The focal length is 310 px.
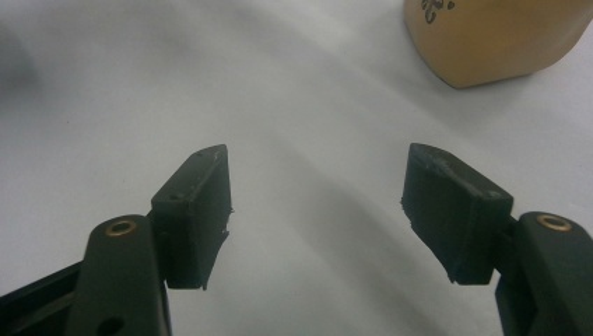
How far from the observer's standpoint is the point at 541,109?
0.142 metres

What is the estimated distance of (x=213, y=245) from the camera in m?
0.082

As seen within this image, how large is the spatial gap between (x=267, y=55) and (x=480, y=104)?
11.4cm

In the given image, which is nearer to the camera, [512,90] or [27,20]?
[512,90]

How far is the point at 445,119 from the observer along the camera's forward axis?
0.475 feet

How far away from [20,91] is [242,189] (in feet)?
0.512

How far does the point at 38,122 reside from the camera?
0.170 m

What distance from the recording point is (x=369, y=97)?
0.154 metres

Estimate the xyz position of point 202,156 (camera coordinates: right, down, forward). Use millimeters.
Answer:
(-29, -4, 93)

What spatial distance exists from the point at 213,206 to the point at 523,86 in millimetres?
158

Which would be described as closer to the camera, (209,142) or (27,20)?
(209,142)

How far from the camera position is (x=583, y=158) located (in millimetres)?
130

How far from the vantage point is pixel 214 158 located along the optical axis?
9.0 cm

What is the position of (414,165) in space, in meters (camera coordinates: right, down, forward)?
(0.037, -0.001, 0.094)

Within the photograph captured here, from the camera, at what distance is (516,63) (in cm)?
13.1

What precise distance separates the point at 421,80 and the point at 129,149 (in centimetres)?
15.5

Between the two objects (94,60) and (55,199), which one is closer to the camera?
(55,199)
